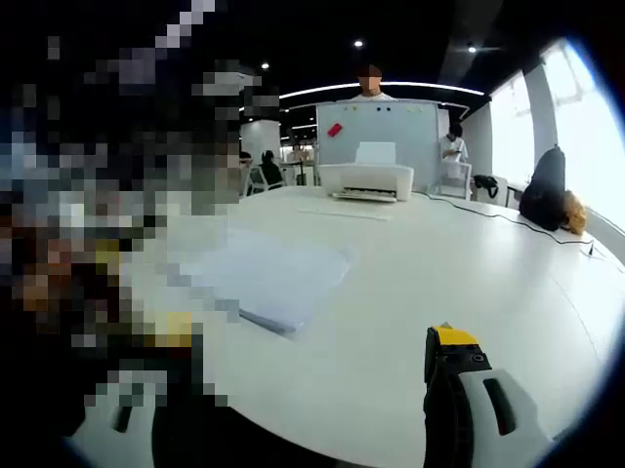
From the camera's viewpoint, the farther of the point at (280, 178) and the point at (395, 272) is the point at (280, 178).
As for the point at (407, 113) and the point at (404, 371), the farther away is the point at (407, 113).
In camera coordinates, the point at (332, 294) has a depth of 26.2 centimetres.
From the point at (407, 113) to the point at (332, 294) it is 132.8 centimetres.
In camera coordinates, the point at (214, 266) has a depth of 34.3 centimetres.
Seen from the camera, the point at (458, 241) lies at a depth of 39.8 centimetres.
